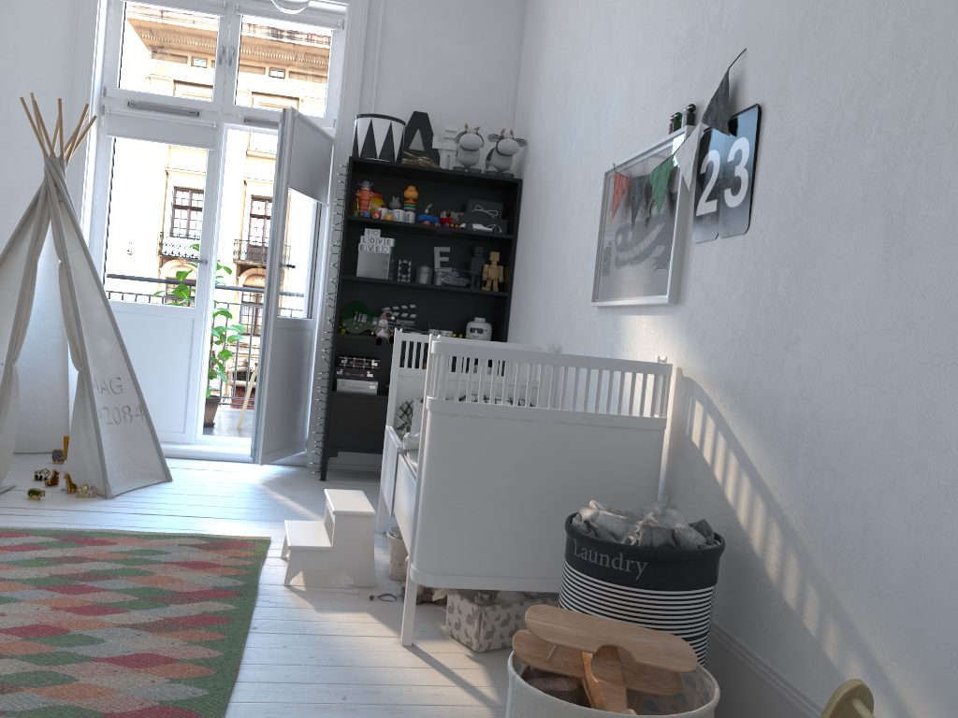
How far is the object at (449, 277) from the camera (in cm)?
451.1
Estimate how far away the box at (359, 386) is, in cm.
448.8
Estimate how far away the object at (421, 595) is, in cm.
258.9
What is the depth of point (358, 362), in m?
4.454
